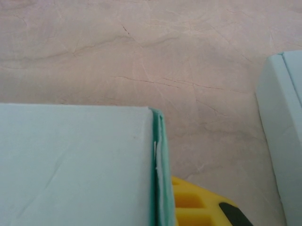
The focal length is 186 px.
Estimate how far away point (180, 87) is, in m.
0.169
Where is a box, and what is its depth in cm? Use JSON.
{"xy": [283, 132], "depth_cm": 10.6}
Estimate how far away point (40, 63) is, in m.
0.224
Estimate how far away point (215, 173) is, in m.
0.130
